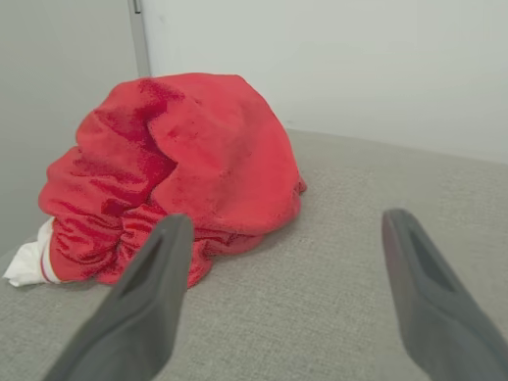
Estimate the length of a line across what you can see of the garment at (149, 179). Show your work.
Real span ≈ 18.0 cm
Edges: (47, 179), (301, 179)
Span in the image = 301 - 47 = 254 px
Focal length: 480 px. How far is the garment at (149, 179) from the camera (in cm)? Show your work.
Distance from the camera = focal length × real span / span in the image = 480 × 18.0 / 254 = 34.0 cm
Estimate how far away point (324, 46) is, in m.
0.728
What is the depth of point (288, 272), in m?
0.325
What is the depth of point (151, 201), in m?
0.326
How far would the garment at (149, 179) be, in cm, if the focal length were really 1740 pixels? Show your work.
Distance from the camera = focal length × real span / span in the image = 1740 × 18.0 / 254 = 123.3 cm
